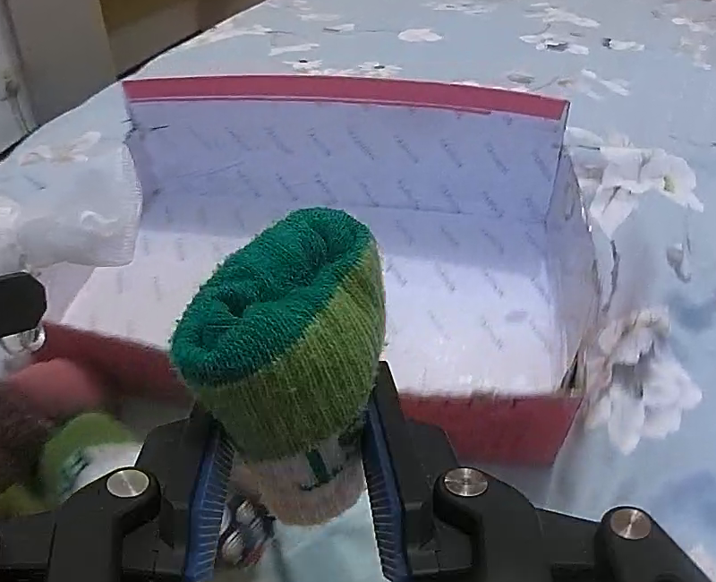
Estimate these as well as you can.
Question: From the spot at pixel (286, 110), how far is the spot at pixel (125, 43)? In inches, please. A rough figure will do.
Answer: 74 in

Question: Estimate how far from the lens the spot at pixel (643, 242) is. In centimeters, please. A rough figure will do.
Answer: 29 cm

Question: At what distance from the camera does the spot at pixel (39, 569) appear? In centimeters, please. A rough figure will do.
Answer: 6 cm

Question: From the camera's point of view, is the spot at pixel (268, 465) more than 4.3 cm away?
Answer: Yes

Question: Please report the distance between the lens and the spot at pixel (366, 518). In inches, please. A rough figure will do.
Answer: 7 in

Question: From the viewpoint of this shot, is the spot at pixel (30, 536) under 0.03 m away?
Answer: No

